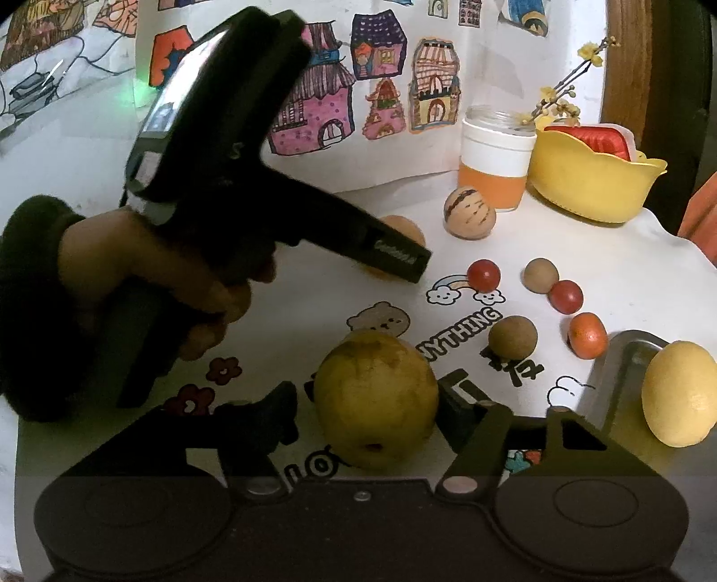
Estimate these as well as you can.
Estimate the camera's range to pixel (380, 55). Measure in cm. Approx. 22.3 centimeters
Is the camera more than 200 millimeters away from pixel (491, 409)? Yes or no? No
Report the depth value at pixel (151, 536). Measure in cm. Approx. 3.6 centimeters
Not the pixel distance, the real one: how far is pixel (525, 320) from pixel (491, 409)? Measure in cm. Approx. 10.7 centimeters
